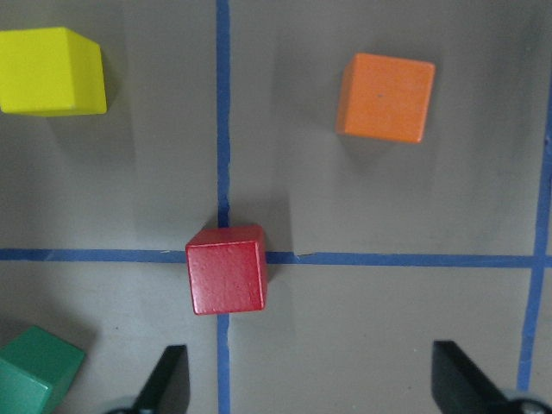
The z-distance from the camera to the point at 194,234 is 31.2 cm.
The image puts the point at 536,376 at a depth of 32.6 cm.
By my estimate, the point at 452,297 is 31.6 cm from the camera.
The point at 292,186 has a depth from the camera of 30.4 cm.
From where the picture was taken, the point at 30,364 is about 28.9 cm away.
